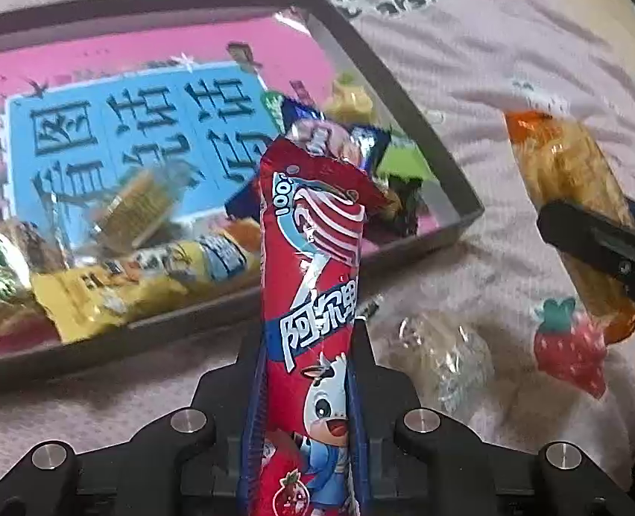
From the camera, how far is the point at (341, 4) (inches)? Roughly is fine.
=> Approx. 14 inches.
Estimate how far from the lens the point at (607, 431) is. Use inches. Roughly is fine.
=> Approx. 9 inches.
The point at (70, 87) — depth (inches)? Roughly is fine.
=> Approx. 9 inches.
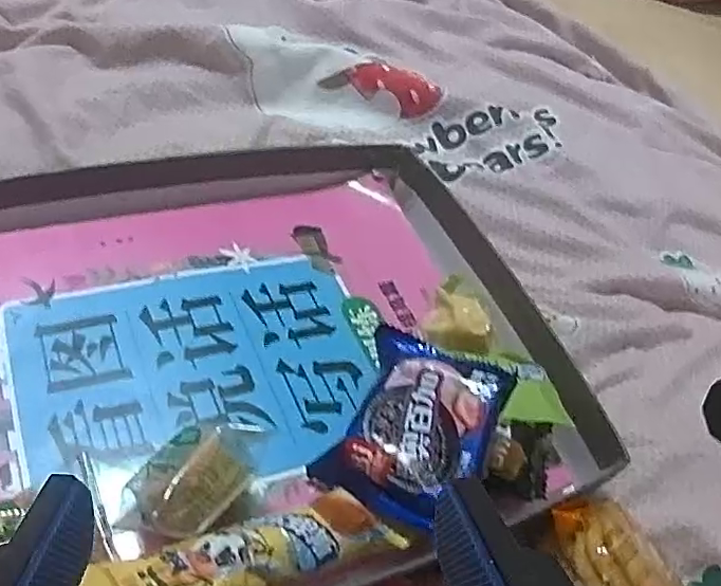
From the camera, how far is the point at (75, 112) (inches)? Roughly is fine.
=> Approx. 14 inches.
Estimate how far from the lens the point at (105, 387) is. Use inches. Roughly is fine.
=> Approx. 10 inches.
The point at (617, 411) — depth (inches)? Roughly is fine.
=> Approx. 12 inches.
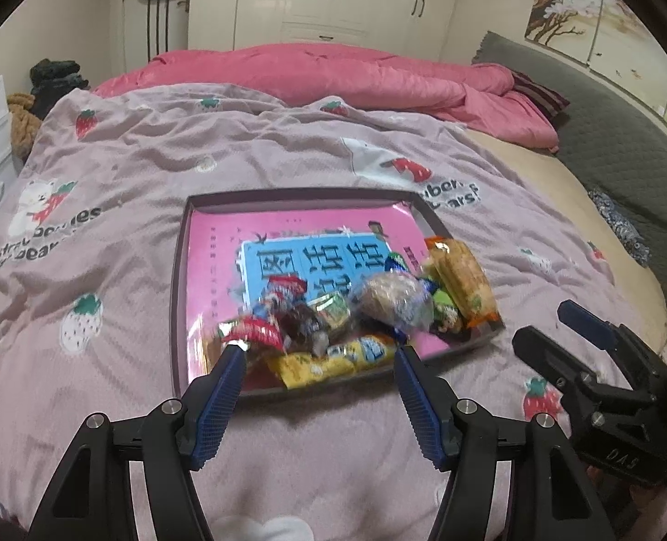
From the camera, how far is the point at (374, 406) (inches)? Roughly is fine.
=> Approx. 8 inches.
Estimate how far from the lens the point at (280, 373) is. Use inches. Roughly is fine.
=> Approx. 7 inches.
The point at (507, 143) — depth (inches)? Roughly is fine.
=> Approx. 34 inches.
